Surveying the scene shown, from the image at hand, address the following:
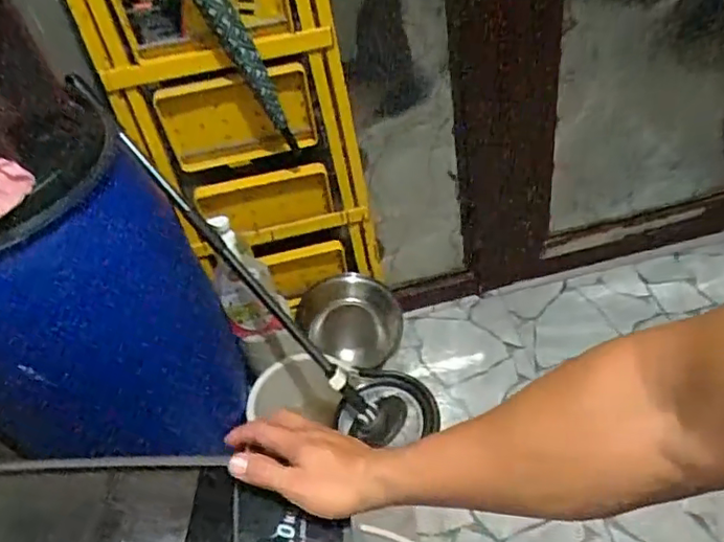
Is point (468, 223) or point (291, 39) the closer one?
point (291, 39)

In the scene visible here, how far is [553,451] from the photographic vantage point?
414 millimetres

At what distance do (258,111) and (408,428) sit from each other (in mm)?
756

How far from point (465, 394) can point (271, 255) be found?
633mm

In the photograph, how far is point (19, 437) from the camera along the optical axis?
1225 millimetres

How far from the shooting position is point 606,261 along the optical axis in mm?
1946

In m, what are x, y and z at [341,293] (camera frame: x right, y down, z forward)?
(-0.054, 0.059, 1.661)

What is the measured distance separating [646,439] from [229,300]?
1156 mm

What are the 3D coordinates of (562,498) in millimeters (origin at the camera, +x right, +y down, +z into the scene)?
(131, 149, 417)

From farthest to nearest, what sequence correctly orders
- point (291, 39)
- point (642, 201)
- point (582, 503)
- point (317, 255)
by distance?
point (642, 201), point (317, 255), point (291, 39), point (582, 503)

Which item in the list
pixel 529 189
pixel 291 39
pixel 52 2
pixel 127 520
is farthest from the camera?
pixel 529 189

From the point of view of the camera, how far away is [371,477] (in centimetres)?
51.1

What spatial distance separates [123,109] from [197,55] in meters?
0.185

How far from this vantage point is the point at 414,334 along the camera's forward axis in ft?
5.945

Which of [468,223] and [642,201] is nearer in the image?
[468,223]

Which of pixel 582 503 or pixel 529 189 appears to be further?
pixel 529 189

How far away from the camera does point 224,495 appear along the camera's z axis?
0.552 m

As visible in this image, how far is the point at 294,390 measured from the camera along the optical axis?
62.29 inches

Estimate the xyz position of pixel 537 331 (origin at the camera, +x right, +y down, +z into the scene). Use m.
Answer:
(0.485, 0.166, 1.739)

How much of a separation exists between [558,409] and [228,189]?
1095mm

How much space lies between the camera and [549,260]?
6.424 ft

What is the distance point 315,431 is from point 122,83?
85.2 centimetres

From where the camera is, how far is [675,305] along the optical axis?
1.854 m
